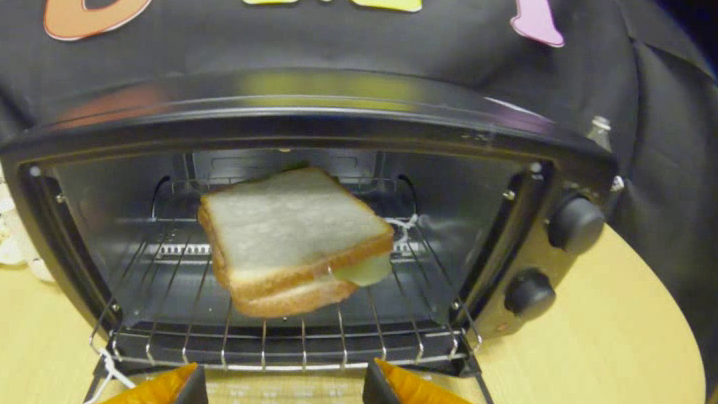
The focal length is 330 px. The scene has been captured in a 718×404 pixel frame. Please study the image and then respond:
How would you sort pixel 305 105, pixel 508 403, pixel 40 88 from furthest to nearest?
pixel 40 88 → pixel 508 403 → pixel 305 105

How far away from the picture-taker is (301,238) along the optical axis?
17.6 cm

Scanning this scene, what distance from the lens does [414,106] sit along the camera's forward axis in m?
0.13

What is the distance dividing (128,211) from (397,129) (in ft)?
0.63

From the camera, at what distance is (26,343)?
14.8cm

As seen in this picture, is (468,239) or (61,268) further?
(468,239)

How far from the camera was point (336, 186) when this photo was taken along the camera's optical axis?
22.9 centimetres

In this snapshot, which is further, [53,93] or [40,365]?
[53,93]

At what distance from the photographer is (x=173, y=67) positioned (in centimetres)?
53.8

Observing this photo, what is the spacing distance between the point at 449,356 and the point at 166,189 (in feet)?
0.92

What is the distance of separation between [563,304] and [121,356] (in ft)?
1.35

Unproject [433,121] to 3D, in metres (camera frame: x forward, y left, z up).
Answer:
(0.124, -0.030, 0.037)

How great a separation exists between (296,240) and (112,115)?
0.12 metres

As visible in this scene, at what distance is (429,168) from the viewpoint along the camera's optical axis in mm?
271

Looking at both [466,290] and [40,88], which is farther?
[40,88]

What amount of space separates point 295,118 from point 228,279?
3.80 inches

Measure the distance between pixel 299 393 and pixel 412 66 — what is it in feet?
2.23

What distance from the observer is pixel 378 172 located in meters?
0.35

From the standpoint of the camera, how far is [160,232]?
234 millimetres

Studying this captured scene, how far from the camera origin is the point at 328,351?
16.8 centimetres

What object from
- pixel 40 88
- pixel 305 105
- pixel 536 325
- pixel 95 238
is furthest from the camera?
pixel 40 88

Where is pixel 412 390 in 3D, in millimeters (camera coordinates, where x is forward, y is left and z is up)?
(111, -26, -85)

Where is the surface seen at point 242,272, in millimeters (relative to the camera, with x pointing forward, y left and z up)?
(150, 57, -39)
